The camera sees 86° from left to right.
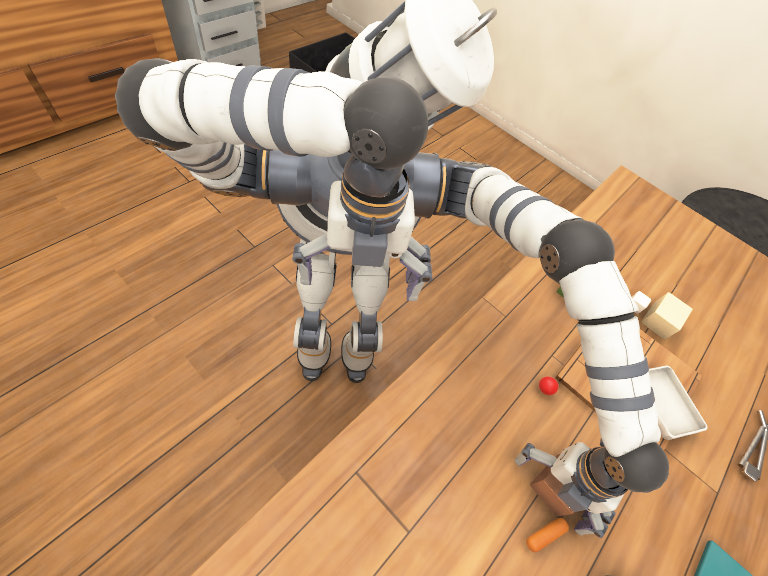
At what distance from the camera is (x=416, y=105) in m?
0.306

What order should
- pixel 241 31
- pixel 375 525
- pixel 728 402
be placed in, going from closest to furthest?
1. pixel 375 525
2. pixel 728 402
3. pixel 241 31

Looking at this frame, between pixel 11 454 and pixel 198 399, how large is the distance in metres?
0.551

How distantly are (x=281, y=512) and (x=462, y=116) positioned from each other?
8.344ft

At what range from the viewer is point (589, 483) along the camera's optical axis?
552mm

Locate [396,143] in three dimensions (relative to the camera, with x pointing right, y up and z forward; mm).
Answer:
(9, 108, 306)

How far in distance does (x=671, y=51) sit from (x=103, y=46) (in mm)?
2546

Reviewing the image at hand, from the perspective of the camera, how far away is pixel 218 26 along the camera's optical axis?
7.112ft

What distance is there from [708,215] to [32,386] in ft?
8.429

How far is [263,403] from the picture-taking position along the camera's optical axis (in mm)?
1476

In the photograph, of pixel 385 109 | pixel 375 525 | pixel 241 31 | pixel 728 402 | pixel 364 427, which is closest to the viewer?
pixel 385 109

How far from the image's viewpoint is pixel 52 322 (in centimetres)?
152.8

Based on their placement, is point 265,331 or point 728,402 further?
point 265,331

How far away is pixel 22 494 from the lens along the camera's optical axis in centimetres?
123.2

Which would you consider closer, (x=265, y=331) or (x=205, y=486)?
(x=205, y=486)

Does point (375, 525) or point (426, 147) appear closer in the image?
point (375, 525)

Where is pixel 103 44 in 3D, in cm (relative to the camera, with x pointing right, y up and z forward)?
(-128.0, 111.1, 187.1)

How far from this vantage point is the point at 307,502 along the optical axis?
2.101 feet

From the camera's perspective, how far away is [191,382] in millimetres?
1480

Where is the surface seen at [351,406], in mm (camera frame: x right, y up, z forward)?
(-120, -437, 1514)

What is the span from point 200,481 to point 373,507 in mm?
920

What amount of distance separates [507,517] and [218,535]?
0.985 meters

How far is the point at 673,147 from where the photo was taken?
2.008m
